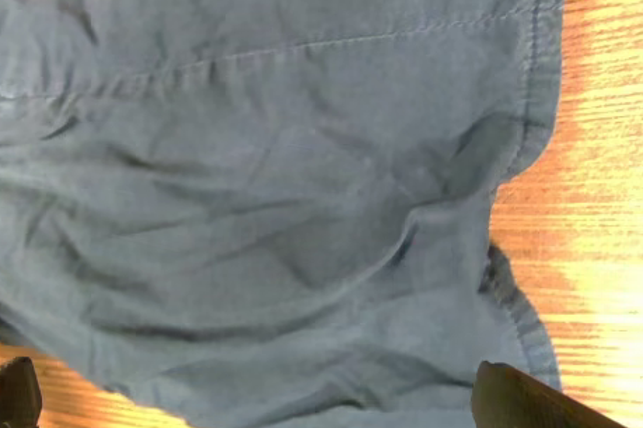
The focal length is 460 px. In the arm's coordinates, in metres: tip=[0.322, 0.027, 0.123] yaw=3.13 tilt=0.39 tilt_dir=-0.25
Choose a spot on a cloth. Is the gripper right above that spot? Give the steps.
Cloth: at (168, 160)
Where the gripper would land: (373, 202)
Error right in the picture: about -0.112 m
Error up in the picture: about 0.010 m
Picture right, in the arm's axes = (cos(yaw), sin(yaw)) = (cos(3.13), sin(3.13)) = (-1.000, 0.012)
Picture up, in the arm's axes = (-sin(yaw), cos(yaw)) = (-0.012, -1.000)
Move = error right * picture right + error up * picture up = -0.112 * (-1.000, 0.012) + 0.010 * (-0.012, -1.000) = (0.112, -0.011) m
New position = tip + move = (0.322, 0.027) + (0.112, -0.011) = (0.434, 0.016) m
Length of the move = sqrt(0.112^2 + (-0.011)^2) = 0.113 m
Lined up (within 0.02 m)? 0.113 >= 0.02, so no
